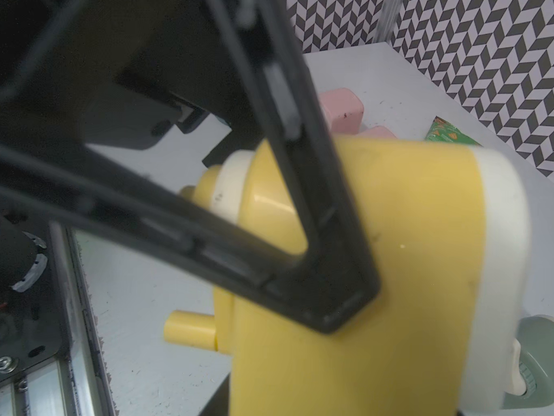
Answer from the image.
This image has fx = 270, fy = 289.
What distance separates the spot at 499,49 from the camera?
Answer:
approximately 0.459 metres
What distance is the spot at 525,78 from the camera at?
Answer:
approximately 0.437 metres
How far is the spot at 293,0 from me, looking through this camera?
Answer:
approximately 0.550 metres
The spot at 459,89 and the spot at 58,342: which of them is farther from the lens?
Answer:
the spot at 459,89
I want to know how far the spot at 450,65 is from the camera.
Answer:
approximately 0.542 metres
